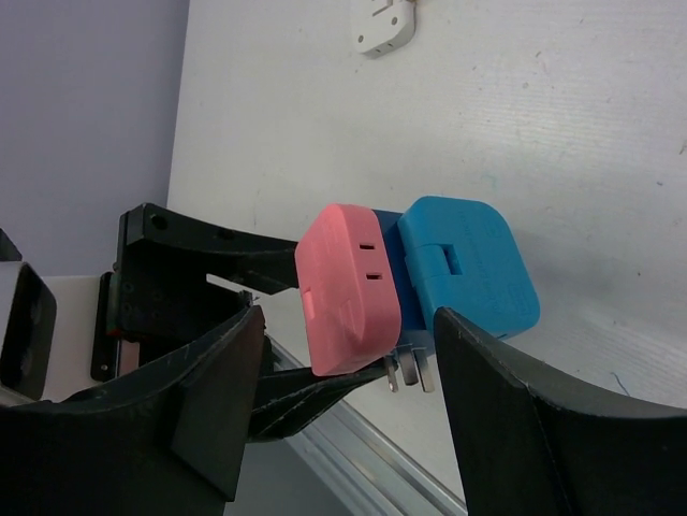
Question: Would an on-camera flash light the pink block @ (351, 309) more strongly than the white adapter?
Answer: Yes

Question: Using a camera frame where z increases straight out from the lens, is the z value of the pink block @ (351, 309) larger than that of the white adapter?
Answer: No

